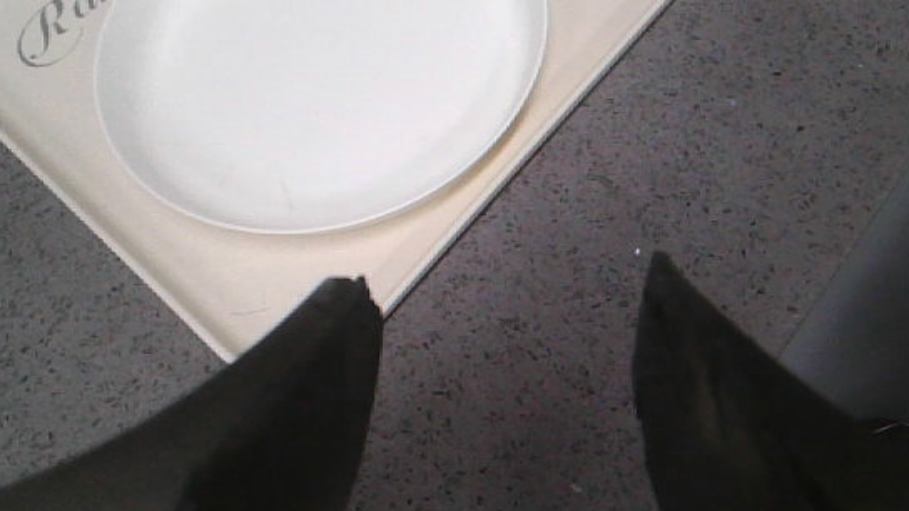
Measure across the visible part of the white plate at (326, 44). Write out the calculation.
Actual size ≈ 18.2 cm
Edges: (99, 47), (542, 47)
Size in the image = 542 − 99 = 443 px
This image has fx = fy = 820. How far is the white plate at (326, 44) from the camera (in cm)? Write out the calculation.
Distance = focal length × actual size ÷ size in the image = 820 × 18.2 ÷ 443 = 33.7 cm
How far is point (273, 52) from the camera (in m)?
0.350
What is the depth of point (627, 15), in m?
0.347
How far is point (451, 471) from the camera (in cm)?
26.6
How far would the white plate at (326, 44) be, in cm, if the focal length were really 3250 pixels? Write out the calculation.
Distance = focal length × actual size ÷ size in the image = 3250 × 18.2 ÷ 443 = 133.5 cm
